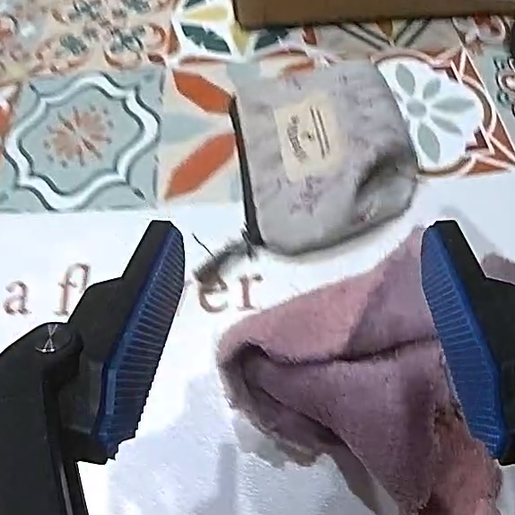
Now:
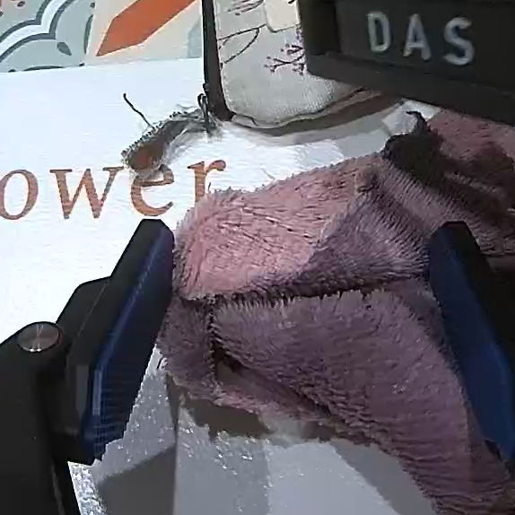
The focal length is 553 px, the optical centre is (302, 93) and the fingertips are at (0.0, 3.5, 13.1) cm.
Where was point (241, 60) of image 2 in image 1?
[270, 204]
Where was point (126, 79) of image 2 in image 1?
[188, 218]
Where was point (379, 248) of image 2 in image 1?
[391, 321]
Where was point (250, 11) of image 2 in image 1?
[274, 167]
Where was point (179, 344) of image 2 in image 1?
[228, 399]
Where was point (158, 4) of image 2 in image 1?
[205, 159]
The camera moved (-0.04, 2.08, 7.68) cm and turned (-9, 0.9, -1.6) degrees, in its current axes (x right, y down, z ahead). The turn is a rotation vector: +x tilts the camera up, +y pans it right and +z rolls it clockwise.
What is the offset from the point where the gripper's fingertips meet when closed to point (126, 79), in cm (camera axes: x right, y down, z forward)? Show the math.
Match in image 1: (188, 218)
Lens distortion: small
With the camera's turn undone = (188, 218) rotated by (9, -0.9, 1.6) degrees = (179, 126)
Disparity in x = 179 - 126 = 53 px
Pixels from centre = 179 - 302 = -123 px
Depth = (focal length · move right - pixels from centre · move ahead) / disparity = (553 · (-0.04) - (-123) · 7.68) / 53 = (-22.12 - (-944.64)) / 53 = 922.52 / 53 = 17.4 cm
Right of the camera ≈ -5.8 cm
Down from the camera ≈ -0.4 cm
Offset = (right, down, depth) - fingertips = (-5.8, -0.4, 17.4) - (0.0, 3.5, 13.1) = (-5.8, -3.9, 4.3) cm
Between the fingers? no
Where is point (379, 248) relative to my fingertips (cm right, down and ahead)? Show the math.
Match in image 1: (391, 321)
Lens distortion: too large to triangulate
Estimated depth ≈ 11.6 cm
Right of the camera ≈ 1.7 cm
Down from the camera ≈ 3.4 cm
Offset = (right, down, depth) - fingertips = (1.7, 3.4, 11.6) - (0.0, 3.5, 13.1) = (1.7, -0.1, -1.5) cm
Between the fingers? yes
